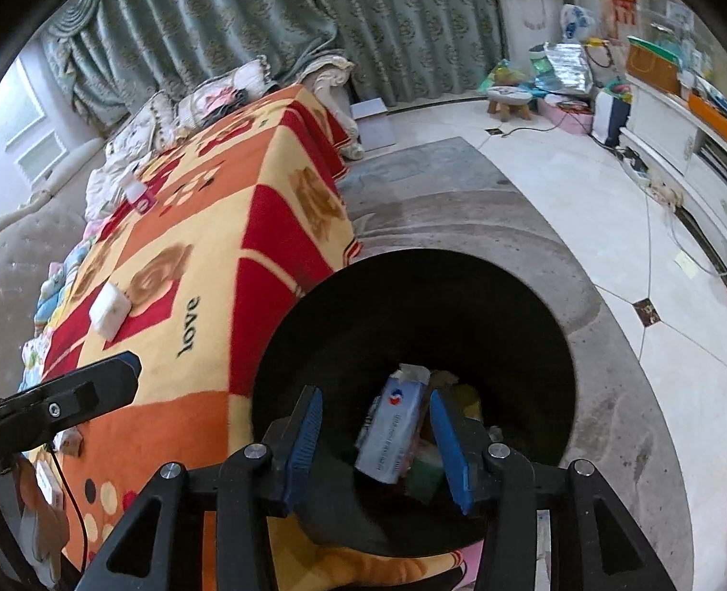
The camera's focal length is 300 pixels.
depth from camera for the black round trash bin located at [551, 325]
Answer in a sentence.

The black round trash bin located at [551, 325] has a depth from the camera of 15.4 centimeters.

Work out which of the small bottle located at [139, 193] and the grey rug located at [465, 195] is closer to the camera. Answer in a sentence.

Between the small bottle located at [139, 193] and the grey rug located at [465, 195], the lens is nearest to the small bottle.

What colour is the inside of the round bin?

The inside of the round bin is black.

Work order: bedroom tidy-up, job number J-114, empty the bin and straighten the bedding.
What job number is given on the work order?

J-114

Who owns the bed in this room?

The photo can't tell us who owns the bed.

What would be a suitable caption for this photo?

A gripper reaches over a round bin holding a few items beside a bed in a bedroom.

What is the distance between the grey rug located at [465, 195] and the small bottle located at [139, 193], measured point to point? Answer in a sentence.

The Euclidean distance from the grey rug located at [465, 195] to the small bottle located at [139, 193] measures 97.1 centimeters.

